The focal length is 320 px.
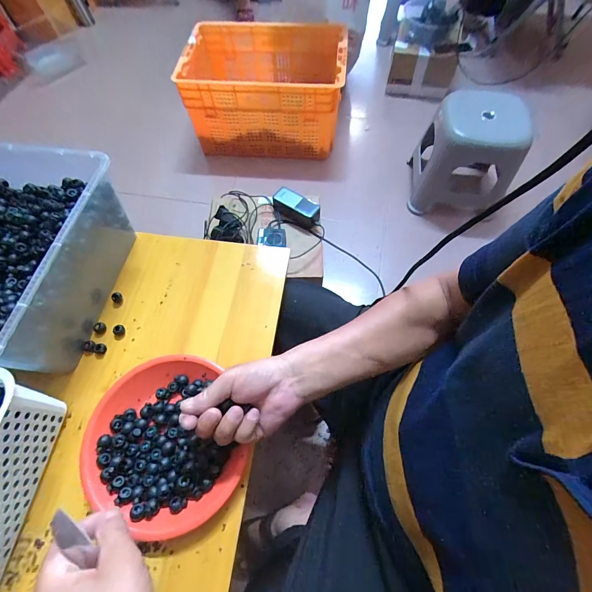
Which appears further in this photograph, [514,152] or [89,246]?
[514,152]

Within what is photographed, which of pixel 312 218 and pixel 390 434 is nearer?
pixel 390 434

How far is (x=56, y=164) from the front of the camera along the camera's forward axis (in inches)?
17.61

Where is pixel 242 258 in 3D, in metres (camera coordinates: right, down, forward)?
(-0.086, -0.059, 0.506)

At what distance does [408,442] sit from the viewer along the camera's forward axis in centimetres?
32.6

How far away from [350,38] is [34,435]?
164.6 centimetres

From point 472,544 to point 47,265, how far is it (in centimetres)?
49.3

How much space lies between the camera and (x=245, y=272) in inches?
20.04

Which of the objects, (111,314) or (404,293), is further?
(111,314)

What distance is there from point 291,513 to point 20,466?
0.531 metres

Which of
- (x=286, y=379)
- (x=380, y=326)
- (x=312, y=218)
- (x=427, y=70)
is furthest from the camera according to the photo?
(x=427, y=70)

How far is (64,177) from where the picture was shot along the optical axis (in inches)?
18.28

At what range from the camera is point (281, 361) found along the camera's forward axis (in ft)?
1.119

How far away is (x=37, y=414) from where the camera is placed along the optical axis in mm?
360

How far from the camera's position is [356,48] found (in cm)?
148.5

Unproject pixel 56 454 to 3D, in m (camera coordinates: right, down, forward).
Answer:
(-0.300, 0.198, 0.395)

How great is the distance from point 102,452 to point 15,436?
0.086 m

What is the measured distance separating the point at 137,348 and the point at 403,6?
2158 millimetres

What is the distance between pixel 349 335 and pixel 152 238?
14.35 inches

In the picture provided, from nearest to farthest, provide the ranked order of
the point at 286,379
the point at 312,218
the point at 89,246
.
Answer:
1. the point at 286,379
2. the point at 89,246
3. the point at 312,218

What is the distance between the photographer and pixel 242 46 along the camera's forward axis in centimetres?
135.0

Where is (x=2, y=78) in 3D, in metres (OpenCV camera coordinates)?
(-1.500, -1.110, 1.614)

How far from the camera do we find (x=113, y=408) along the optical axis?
15.62 inches
